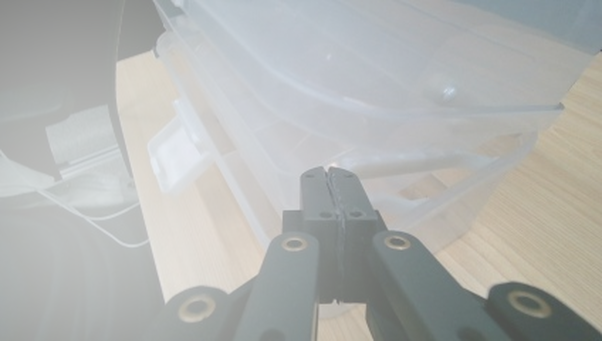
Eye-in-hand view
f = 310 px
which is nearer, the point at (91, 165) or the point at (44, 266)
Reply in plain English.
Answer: It's the point at (44, 266).
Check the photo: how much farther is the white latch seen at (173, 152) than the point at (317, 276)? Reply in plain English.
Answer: 19.8 centimeters more distance.
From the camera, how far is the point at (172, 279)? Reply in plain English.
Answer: It's 25.4 centimeters away.
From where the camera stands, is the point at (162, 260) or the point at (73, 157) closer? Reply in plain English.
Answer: I'd say the point at (162, 260).
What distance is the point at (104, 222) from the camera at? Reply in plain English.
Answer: 37.9 centimeters, roughly.
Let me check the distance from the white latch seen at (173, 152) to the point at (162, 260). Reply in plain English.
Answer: roughly 9.5 centimeters
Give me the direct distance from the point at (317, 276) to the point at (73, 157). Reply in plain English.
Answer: Estimated: 166.5 centimeters.
